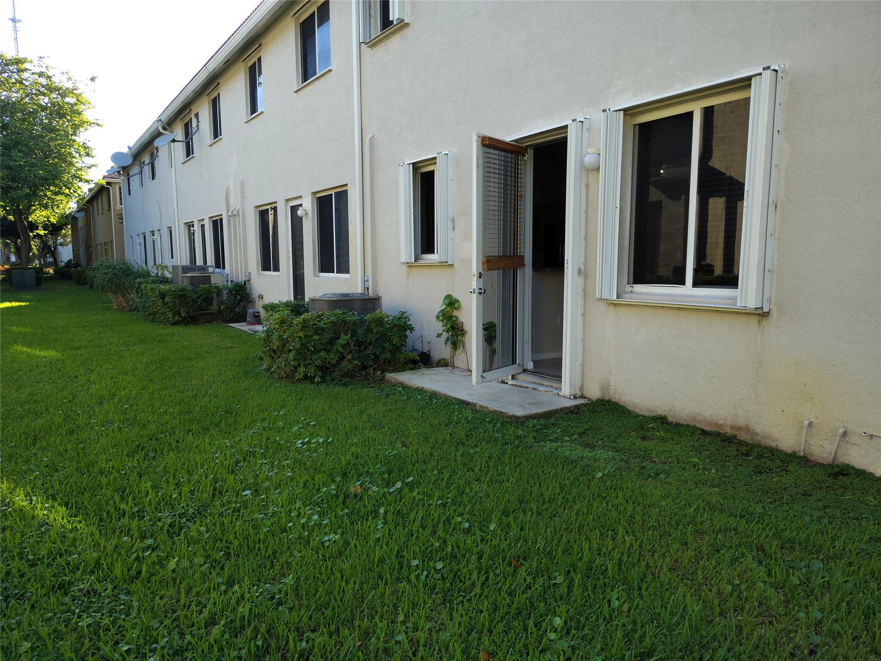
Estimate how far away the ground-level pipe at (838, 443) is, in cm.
399.3
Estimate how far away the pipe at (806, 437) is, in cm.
413.4
